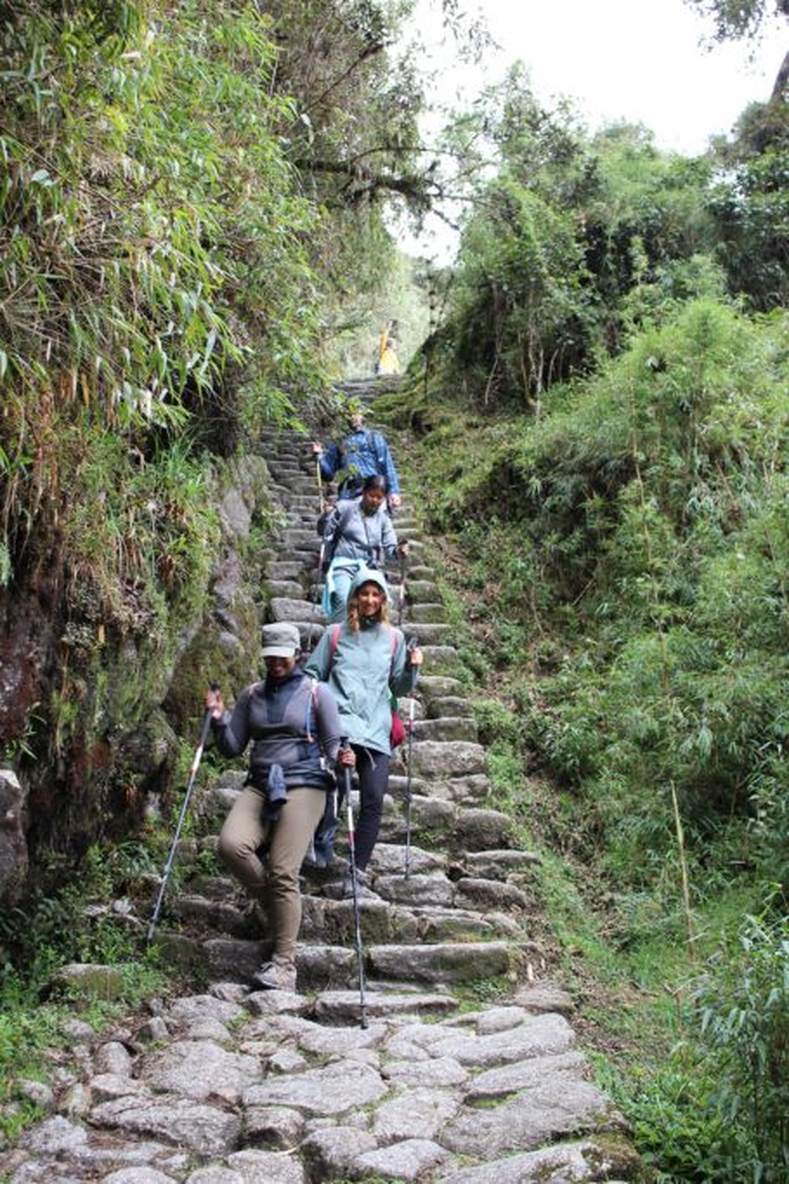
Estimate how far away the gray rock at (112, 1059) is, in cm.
428.9
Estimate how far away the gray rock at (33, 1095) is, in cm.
386.5
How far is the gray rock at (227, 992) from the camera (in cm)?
508.6
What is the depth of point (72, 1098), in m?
3.888
